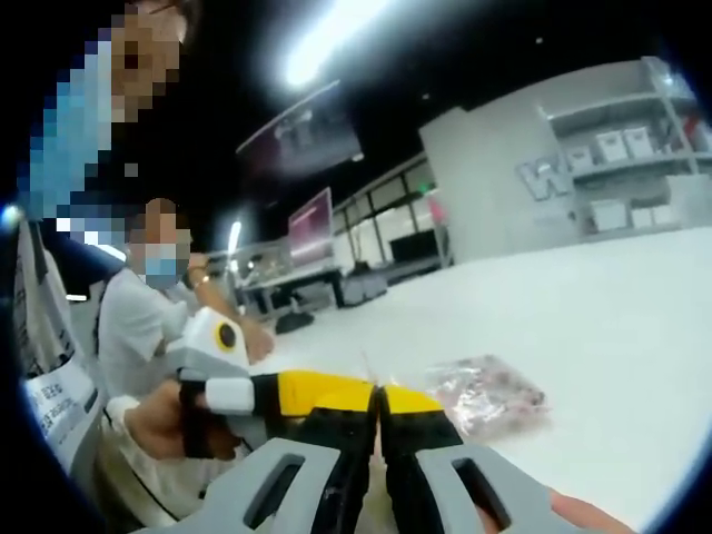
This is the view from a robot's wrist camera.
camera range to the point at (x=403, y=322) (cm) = 44.9
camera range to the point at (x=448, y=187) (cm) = 289.1
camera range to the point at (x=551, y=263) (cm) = 59.0
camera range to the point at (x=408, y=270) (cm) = 263.1
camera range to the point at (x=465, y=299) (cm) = 49.2
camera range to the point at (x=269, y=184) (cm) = 82.9
